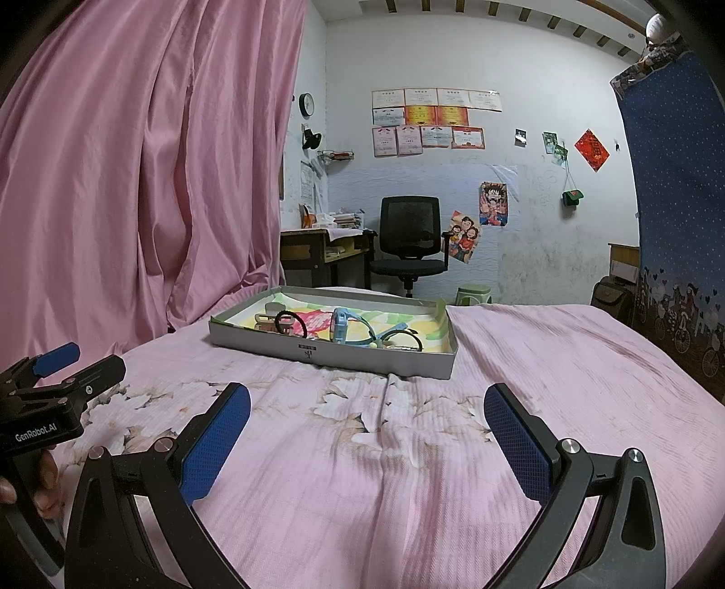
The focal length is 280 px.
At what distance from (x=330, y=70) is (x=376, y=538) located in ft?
9.899

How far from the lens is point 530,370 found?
306mm

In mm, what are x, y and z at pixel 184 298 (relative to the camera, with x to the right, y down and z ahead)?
(-532, -19, 696)

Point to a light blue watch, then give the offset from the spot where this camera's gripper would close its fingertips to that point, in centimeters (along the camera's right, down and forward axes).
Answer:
(344, 329), offset (-2.8, -0.5, 23.2)

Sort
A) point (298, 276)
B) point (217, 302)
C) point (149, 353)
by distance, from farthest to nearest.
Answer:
point (298, 276), point (217, 302), point (149, 353)

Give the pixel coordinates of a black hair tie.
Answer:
[289, 323]

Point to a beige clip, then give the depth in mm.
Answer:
[263, 320], 380 mm

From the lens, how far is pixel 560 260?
1.933 meters

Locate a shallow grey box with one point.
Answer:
[326, 353]

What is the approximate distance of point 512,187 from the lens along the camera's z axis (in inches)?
74.98

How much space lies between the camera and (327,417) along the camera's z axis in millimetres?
234

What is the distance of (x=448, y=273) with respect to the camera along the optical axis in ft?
7.213

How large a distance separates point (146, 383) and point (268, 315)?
0.709ft

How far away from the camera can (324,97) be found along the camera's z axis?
1.978 metres

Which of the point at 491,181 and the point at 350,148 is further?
the point at 350,148

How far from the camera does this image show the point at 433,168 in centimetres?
202.0

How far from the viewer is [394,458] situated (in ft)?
0.581

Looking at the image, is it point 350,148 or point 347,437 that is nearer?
point 347,437

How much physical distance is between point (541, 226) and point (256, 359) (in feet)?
7.773

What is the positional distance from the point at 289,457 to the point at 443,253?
6.701 feet

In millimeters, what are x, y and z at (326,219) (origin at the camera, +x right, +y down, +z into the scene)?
(-256, -579, 1804)
